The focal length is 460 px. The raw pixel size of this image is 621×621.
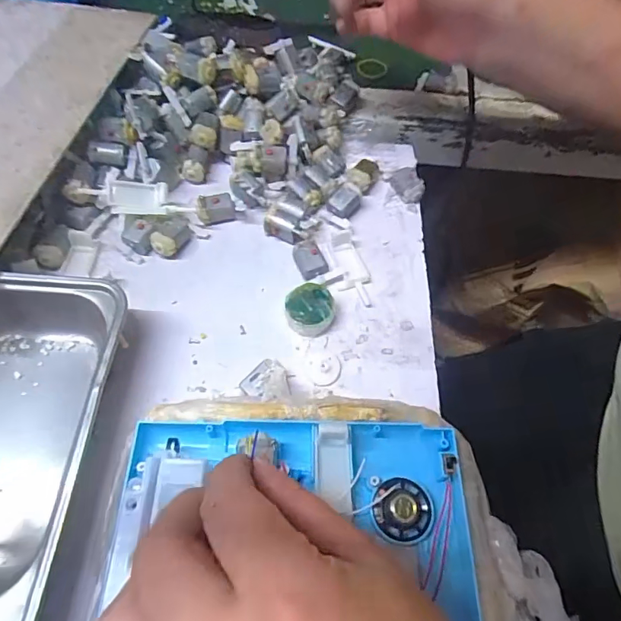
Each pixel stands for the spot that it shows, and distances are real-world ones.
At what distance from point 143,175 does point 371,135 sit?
196mm

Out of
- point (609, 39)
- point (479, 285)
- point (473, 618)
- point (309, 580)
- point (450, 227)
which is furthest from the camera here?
point (479, 285)

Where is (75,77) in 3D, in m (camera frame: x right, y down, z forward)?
(-0.176, -0.175, 0.342)

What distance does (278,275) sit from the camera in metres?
0.328

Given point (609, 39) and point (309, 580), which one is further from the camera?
point (609, 39)

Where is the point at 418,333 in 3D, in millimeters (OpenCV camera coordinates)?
(74, 16, 313)

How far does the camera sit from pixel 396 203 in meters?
0.369

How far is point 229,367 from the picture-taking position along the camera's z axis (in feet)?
0.967

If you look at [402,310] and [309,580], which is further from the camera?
[402,310]

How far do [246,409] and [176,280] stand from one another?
0.410 feet

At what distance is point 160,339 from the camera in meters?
0.302

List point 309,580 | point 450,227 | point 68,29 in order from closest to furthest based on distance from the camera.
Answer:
point 309,580
point 68,29
point 450,227

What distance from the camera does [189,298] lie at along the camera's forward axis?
0.315 meters

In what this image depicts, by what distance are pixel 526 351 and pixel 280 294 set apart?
0.245 metres

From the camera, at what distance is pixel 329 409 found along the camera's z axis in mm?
240

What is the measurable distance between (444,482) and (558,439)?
0.469ft

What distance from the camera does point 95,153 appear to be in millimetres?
338

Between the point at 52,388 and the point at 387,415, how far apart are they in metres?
0.203

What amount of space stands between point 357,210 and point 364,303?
0.086 meters

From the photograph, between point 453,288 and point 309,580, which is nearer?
point 309,580

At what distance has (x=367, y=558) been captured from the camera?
15.6 centimetres

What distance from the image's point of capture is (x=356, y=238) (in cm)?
35.0

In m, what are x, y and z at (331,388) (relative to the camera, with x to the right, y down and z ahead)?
(0.013, 0.050, 0.290)
